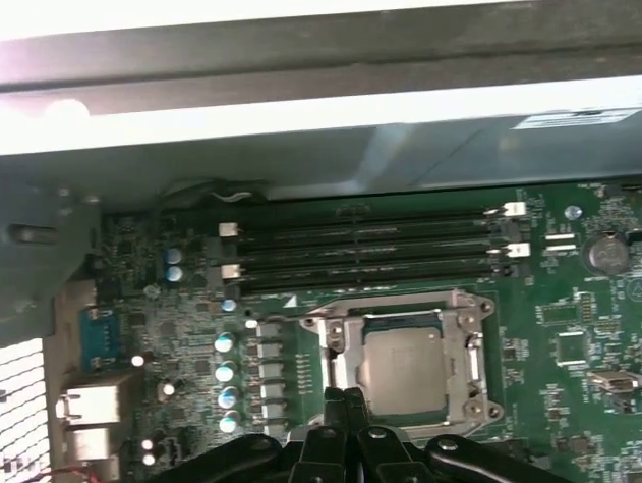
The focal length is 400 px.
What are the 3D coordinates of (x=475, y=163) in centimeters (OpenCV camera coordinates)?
(6.3, -3.2, 16.3)

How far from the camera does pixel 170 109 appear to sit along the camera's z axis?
0.065 m

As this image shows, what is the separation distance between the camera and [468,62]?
6.6cm

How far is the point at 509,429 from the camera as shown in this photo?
0.211 m

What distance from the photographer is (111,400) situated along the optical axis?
0.596 feet

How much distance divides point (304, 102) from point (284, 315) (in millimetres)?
160

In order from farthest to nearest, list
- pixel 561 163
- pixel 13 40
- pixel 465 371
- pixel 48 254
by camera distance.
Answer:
pixel 465 371 → pixel 561 163 → pixel 48 254 → pixel 13 40

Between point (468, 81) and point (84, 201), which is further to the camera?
point (84, 201)

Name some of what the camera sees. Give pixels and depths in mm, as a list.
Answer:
- green circuit board (564, 344): 214 mm
- cover (472, 351): 207 mm
- cpu (407, 369): 204 mm

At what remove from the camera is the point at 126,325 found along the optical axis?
21.1 centimetres

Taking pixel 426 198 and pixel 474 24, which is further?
pixel 426 198

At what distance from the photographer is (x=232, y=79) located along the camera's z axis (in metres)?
0.065

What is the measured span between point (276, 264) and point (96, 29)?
0.155 meters

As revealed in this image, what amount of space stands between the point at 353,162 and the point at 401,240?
0.065 meters

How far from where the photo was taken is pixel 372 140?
0.134 metres

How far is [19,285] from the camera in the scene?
135mm

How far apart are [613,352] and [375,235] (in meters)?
0.143

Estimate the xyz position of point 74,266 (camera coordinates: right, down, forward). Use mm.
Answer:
(-100, 10, 162)
